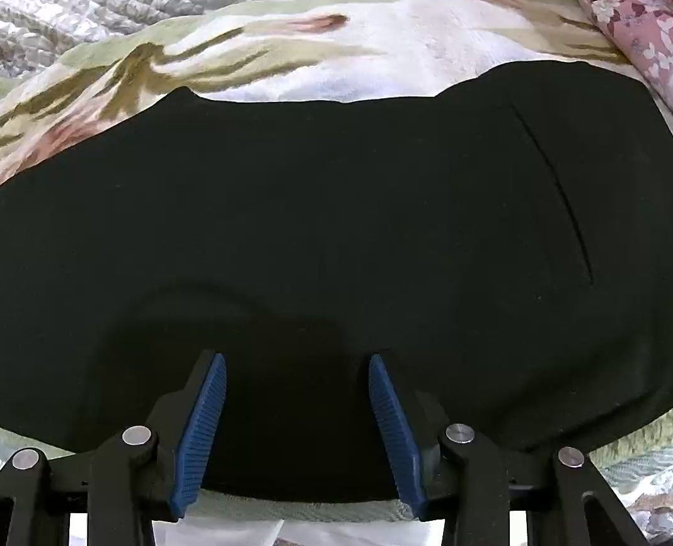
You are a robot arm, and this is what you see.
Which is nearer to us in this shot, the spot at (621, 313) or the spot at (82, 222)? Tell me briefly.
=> The spot at (621, 313).
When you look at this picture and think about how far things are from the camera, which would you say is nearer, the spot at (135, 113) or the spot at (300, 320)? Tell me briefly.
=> the spot at (300, 320)
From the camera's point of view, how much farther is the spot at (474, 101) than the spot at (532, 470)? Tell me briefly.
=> About 10.5 cm.
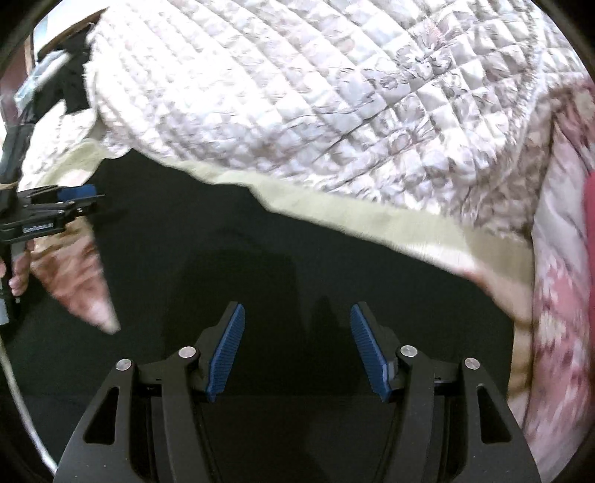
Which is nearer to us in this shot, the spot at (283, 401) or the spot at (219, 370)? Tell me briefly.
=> The spot at (219, 370).
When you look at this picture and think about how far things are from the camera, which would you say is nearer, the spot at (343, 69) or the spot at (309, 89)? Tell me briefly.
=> the spot at (343, 69)
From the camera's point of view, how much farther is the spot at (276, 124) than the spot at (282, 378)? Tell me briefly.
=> About 11.8 cm.
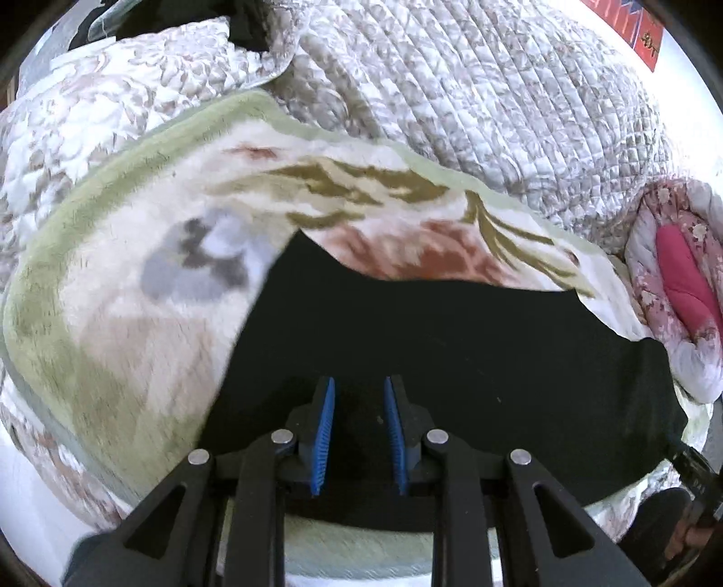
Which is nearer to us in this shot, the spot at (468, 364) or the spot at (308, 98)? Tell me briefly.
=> The spot at (468, 364).
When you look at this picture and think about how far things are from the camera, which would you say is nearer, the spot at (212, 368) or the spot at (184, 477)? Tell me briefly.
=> the spot at (184, 477)
